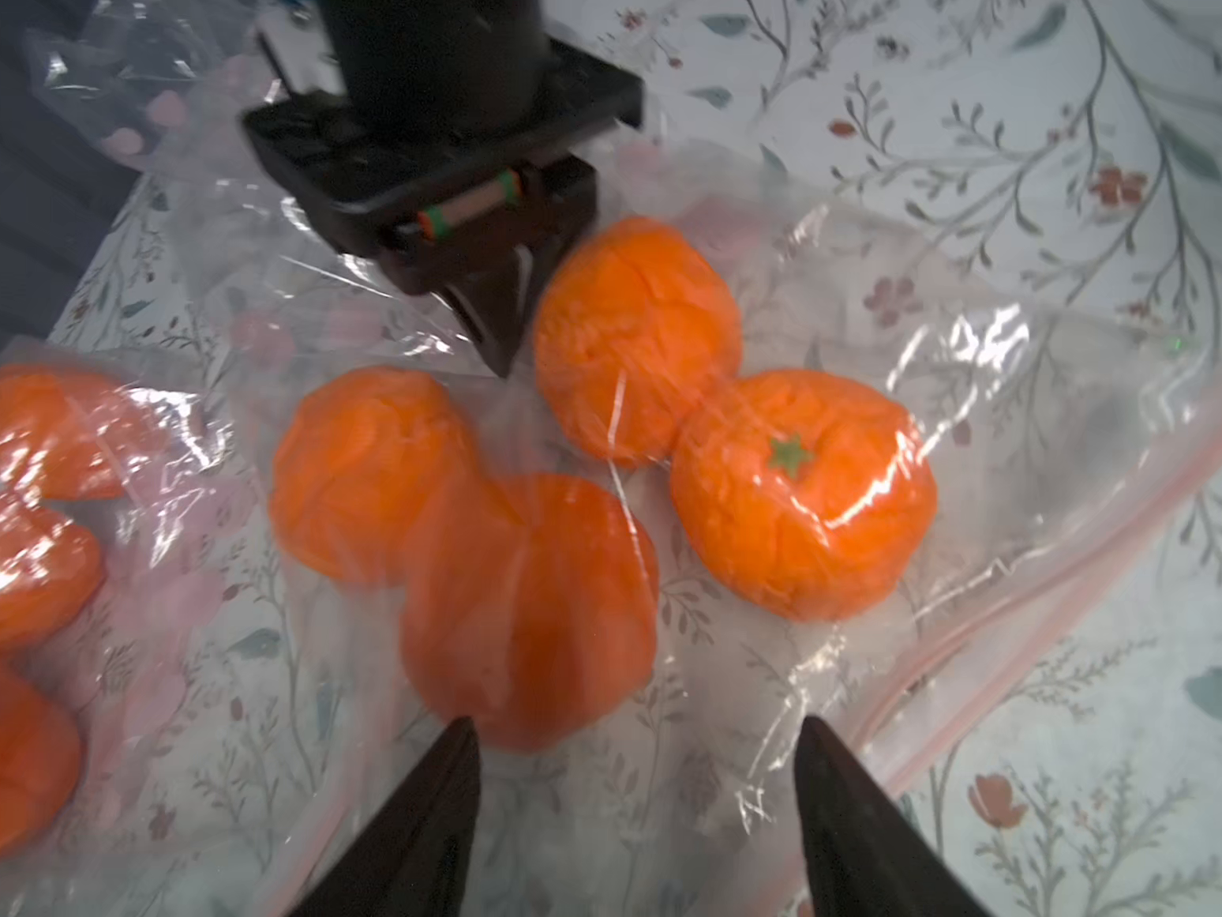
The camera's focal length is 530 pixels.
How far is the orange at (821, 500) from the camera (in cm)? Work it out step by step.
True span ~ 6.3 cm
Opposite edges: (687, 423), (912, 553)
Span in pixels = sqrt((912 - 687)**2 + (553 - 423)**2) = 260 px
Distance = focal length * true span / span in pixels = 530 * 6.3 / 260 = 12.8 cm
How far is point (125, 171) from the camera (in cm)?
46.3
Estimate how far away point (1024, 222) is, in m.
0.183
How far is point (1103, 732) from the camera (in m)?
0.133
